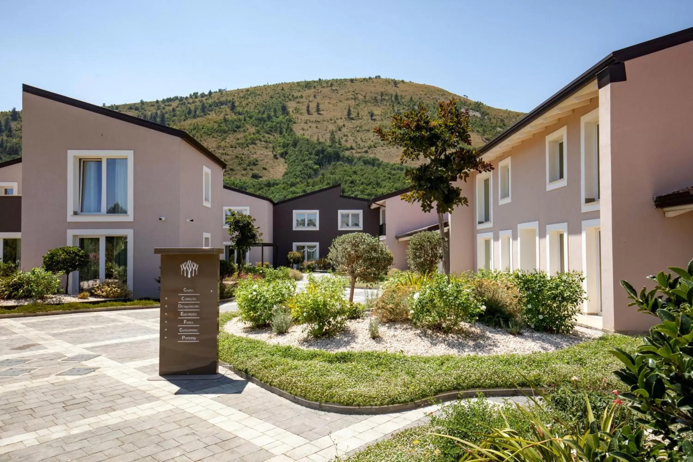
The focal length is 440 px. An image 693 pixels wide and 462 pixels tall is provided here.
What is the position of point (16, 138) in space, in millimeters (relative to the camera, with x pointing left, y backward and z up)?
(43794, -58125, 12339)

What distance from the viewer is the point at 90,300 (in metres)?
15.3

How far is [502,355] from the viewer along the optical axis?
7.00 metres

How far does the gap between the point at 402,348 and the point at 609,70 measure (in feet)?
22.4

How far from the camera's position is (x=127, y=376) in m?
6.79

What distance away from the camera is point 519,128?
12961 mm

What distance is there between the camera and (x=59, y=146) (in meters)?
16.9

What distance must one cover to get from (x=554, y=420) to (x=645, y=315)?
656cm

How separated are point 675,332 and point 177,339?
654 cm

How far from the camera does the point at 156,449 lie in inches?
169

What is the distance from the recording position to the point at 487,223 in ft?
58.5

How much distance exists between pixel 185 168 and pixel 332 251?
29.7ft

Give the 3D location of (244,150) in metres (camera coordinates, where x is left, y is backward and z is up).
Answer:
(17.15, -73.81, 13.53)

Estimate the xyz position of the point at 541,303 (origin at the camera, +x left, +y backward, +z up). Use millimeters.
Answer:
(-3853, -8641, -1429)

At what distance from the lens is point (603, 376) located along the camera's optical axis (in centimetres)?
554

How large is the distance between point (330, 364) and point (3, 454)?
12.9ft

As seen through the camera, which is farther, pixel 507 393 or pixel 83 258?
pixel 83 258

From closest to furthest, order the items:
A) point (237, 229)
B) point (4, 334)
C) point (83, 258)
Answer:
point (4, 334), point (83, 258), point (237, 229)

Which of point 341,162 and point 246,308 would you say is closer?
point 246,308

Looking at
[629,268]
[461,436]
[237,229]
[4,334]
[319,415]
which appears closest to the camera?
[461,436]

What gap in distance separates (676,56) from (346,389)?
31.4ft

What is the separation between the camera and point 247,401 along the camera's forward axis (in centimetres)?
568
